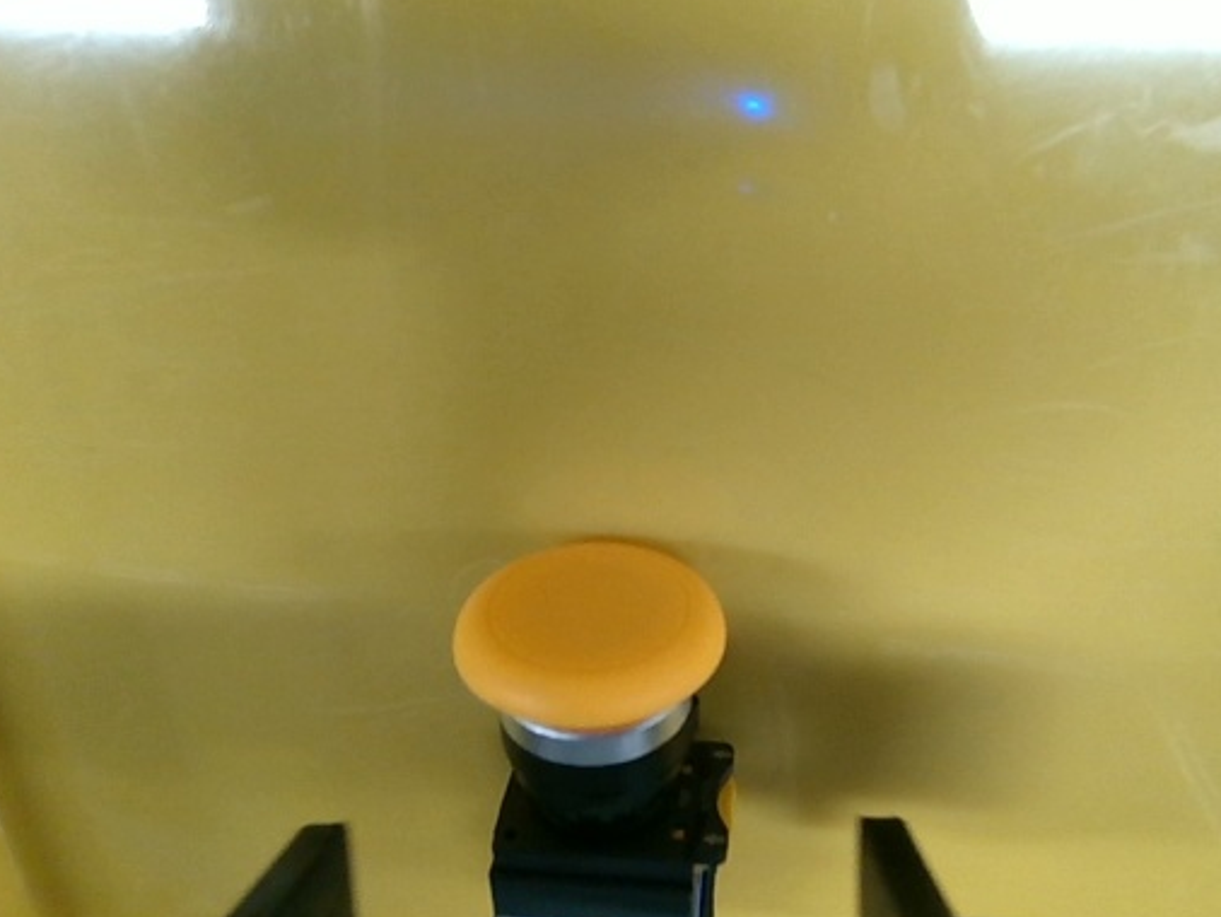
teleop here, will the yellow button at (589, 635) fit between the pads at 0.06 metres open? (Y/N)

Y

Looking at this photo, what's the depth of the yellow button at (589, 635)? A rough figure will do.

Roughly 0.13 metres.

